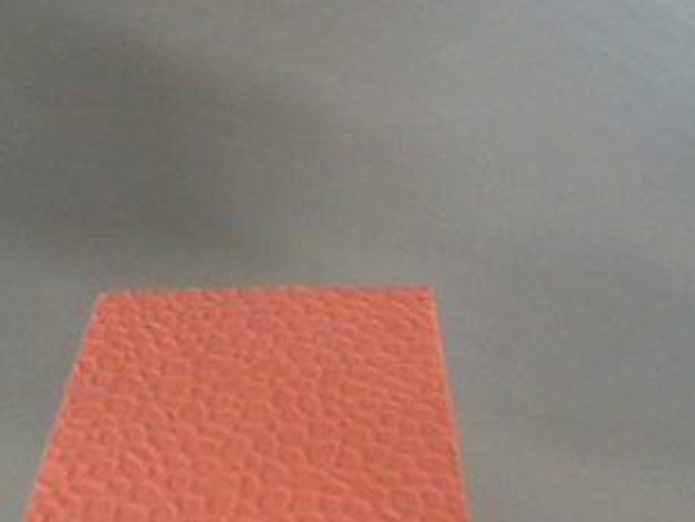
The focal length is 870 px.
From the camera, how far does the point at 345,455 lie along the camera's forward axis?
0.400 ft

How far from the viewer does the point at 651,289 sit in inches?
11.75

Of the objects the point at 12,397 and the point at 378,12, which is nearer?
the point at 378,12

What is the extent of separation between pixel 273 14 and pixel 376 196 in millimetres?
67

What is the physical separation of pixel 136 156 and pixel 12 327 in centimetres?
8.5

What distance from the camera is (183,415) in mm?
129

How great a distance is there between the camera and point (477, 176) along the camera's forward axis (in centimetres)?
28.4

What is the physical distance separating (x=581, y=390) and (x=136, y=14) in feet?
0.657

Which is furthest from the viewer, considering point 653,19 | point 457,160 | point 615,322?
point 615,322

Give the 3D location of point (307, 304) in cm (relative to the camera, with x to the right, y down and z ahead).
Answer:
(-0.7, 0.7, 15.0)

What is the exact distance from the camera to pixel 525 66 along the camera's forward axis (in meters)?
0.268

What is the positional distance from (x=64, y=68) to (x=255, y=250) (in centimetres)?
8.6

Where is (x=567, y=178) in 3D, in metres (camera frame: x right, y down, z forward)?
(0.071, -0.027, 0.283)

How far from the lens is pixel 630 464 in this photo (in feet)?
1.082

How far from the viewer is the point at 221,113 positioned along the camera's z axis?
0.279 m

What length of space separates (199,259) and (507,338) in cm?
11.2

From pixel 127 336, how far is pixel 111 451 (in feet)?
0.085

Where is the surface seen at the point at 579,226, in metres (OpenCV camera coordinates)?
(0.076, -0.012, 0.290)

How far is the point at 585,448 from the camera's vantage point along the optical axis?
32.8cm

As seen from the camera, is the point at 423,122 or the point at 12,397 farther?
the point at 12,397

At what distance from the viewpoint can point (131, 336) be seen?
0.145m

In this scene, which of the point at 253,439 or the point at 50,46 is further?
the point at 50,46

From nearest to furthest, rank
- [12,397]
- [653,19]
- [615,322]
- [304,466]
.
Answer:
[304,466], [653,19], [615,322], [12,397]
